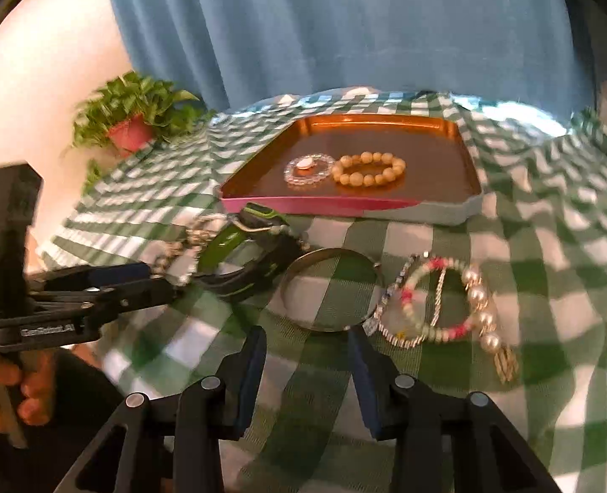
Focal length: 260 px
Which is nearest the camera out of the surface at (351, 185) and the surface at (205, 359)? Reply in plain English. The surface at (205, 359) sits closer.
Which lies at a shorter distance from the camera: the surface at (110, 404) or the surface at (216, 61)? Reply in plain English. The nearer one is the surface at (110, 404).
Is the surface at (221, 320) out past 6 cm from the camera? (Y/N) Y
Between the surface at (244, 375) and the surface at (455, 88), which is at greater depth? Reply in plain English. The surface at (455, 88) is further away.
So how far is the surface at (110, 404) from the surface at (205, 359)? Reply in plain English. Estimated: 8.7 cm.
how far apart the surface at (244, 375) and the surface at (216, 61)
Reply in plain English. They're about 77.7 cm apart.
How far is the surface at (351, 185) to the surface at (221, 320)? Reply in plain English. Approximately 16.0 cm.
